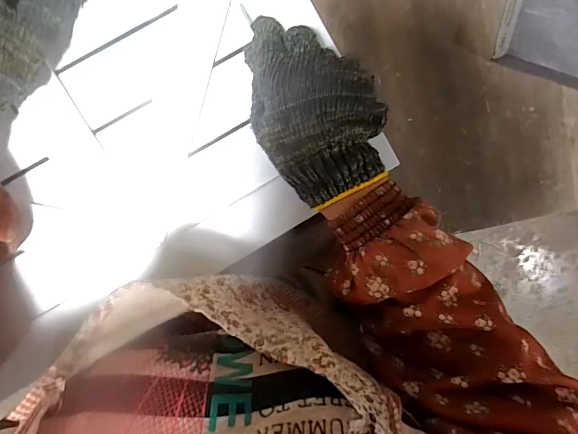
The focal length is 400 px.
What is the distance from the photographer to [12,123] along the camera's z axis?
0.953 feet

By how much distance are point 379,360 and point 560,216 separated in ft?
4.13

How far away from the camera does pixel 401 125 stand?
0.32 m

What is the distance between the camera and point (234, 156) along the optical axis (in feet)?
1.00

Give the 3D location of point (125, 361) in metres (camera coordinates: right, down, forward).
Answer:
(-0.084, 0.074, 0.215)

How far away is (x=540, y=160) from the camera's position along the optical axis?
0.34 m

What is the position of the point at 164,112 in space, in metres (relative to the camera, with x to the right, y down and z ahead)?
(-0.094, -0.079, 0.297)

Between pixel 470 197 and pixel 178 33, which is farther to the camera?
pixel 470 197

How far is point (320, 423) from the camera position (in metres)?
0.19

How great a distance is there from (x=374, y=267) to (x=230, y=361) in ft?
0.33

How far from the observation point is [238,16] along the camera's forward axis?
291 mm

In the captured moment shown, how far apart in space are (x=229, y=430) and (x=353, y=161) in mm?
166

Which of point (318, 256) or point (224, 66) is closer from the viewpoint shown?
point (224, 66)

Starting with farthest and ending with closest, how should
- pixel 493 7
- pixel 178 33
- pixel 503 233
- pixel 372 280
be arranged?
1. pixel 503 233
2. pixel 493 7
3. pixel 178 33
4. pixel 372 280

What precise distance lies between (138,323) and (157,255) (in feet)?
0.24

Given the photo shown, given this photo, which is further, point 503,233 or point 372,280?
point 503,233

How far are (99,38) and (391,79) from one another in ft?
0.74

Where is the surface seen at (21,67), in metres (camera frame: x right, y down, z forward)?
(-0.172, -0.097, 0.255)

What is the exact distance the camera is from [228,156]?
0.31 metres

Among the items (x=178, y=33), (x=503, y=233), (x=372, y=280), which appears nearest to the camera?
(x=372, y=280)

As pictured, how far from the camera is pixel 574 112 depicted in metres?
0.34

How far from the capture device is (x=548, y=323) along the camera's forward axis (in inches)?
58.20

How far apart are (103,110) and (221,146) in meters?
0.09
